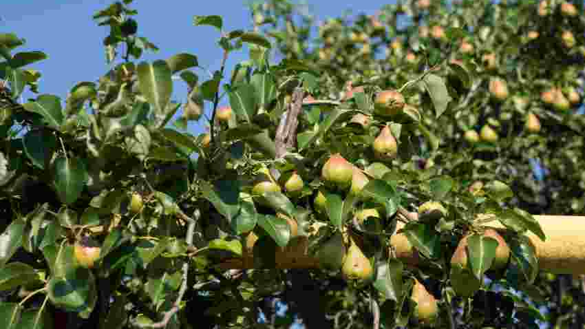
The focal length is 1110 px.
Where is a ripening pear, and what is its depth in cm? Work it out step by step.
Location: (356, 265)
Edge pixels: (349, 237), (360, 283)
Apparent size = sqrt((360 - 349)^2 + (283 - 237)^2) = 47 px
Actual size: about 7.1 cm
Distance = focal length * actual size / apparent size = 1110 * 7.1 / 47 = 167.7 cm
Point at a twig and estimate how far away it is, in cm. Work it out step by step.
Location: (184, 275)
Edge pixels: (162, 327), (198, 210)
Apparent size = sqrt((198 - 162)^2 + (327 - 210)^2) = 122 px
Actual size: about 17.8 cm
Distance = focal length * actual size / apparent size = 1110 * 17.8 / 122 = 162.0 cm
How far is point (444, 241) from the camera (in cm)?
170.6
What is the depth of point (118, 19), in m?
1.840
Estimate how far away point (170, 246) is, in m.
1.610
